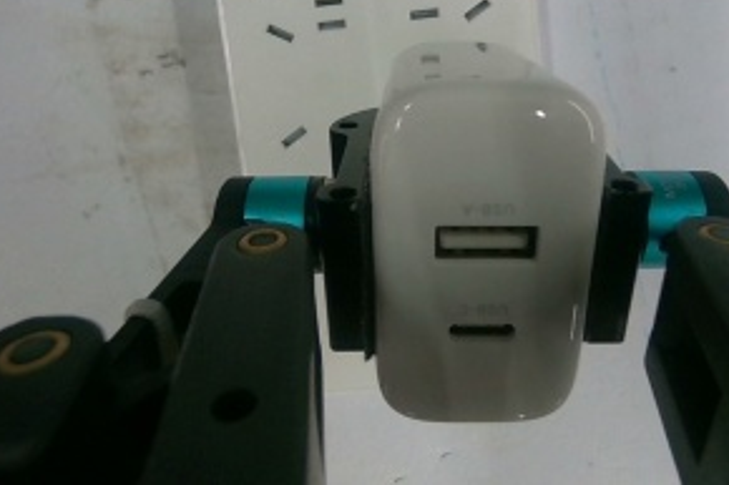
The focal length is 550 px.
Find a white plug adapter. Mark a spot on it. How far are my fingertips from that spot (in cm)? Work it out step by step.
Where the fingertips would meet: pixel (459, 214), depth ≈ 11.2 cm
White plug adapter: pixel (488, 141), depth ≈ 7.8 cm
Forward = object depth - fingertip depth = 7.8 - 11.2 = -3.4 cm
Right of the fingertips ≈ 0.1 cm
Down from the fingertips ≈ -1.2 cm
Distance = √(forward² + right² + down²) = √((-3.4)² + 0.1² + (-1.2)²) = 3.6 cm
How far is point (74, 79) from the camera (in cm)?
18.1
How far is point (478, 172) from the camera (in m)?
0.08
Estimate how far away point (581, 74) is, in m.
0.18
